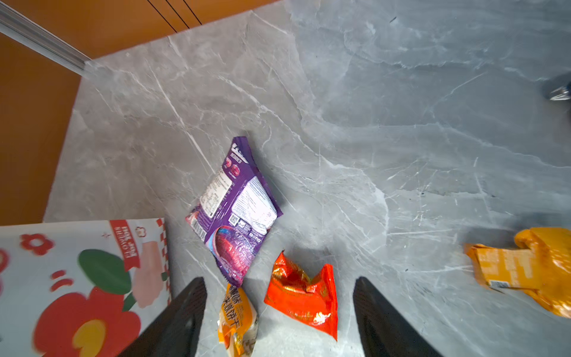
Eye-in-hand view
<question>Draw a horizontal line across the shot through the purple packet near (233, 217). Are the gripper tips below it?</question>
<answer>Yes.</answer>
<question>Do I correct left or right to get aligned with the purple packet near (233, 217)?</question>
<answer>That's left.</answer>
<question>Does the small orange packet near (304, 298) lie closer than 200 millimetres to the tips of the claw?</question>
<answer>yes</answer>
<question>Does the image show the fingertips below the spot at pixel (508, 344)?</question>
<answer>No.</answer>
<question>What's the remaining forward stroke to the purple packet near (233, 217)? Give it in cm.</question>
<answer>Roughly 15.2 centimetres ahead of the tips.</answer>
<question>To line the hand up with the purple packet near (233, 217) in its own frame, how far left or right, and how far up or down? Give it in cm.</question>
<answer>Shift 5.8 centimetres left and 8.2 centimetres down.</answer>
